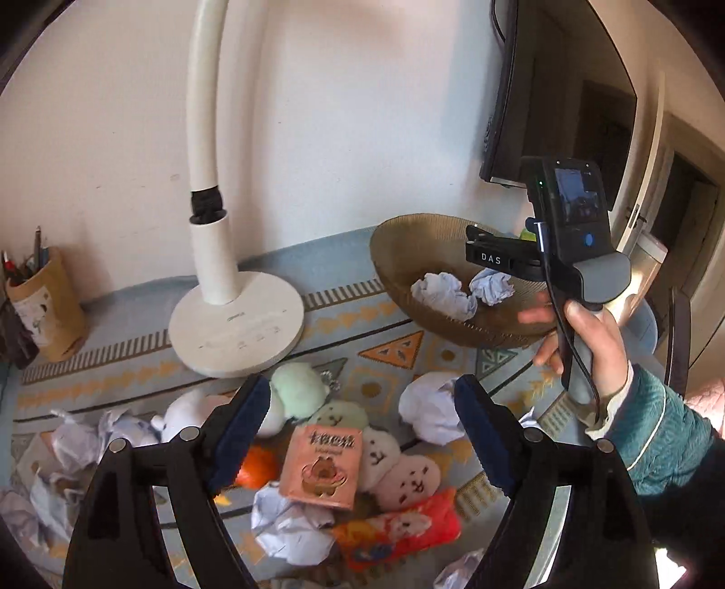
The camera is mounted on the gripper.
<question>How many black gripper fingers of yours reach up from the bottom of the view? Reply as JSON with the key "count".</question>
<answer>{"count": 2}</answer>
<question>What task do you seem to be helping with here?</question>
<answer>Crumpled paper is being cleared from the table into a bowl.</answer>
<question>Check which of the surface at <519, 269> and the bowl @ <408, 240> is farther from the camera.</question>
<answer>bowl @ <408, 240></answer>
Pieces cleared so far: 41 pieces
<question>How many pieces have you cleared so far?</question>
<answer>41 pieces</answer>
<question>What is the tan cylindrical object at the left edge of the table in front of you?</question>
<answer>A pen holder</answer>
